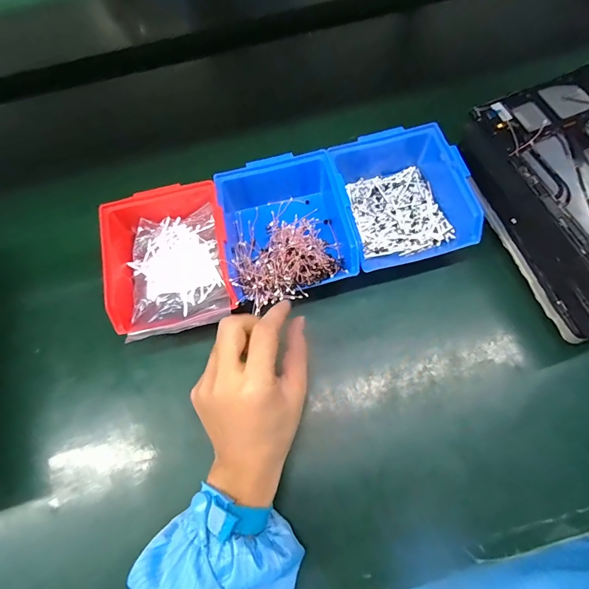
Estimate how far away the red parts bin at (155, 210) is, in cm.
38.9
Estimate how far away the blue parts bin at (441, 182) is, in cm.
39.9
